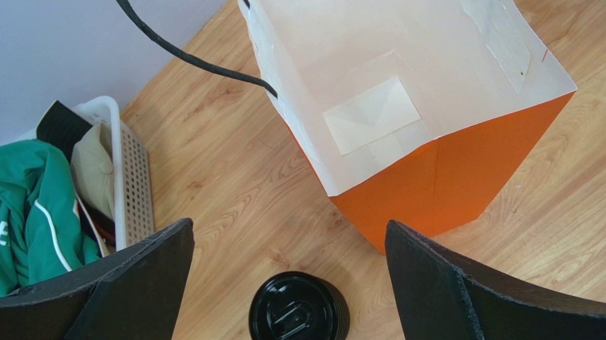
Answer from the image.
In this image, the orange paper bag at (439, 184) sits on the gripper's right.
Along where the gripper points, the separation between its tips and the orange paper bag at (439, 184) is 5 cm.
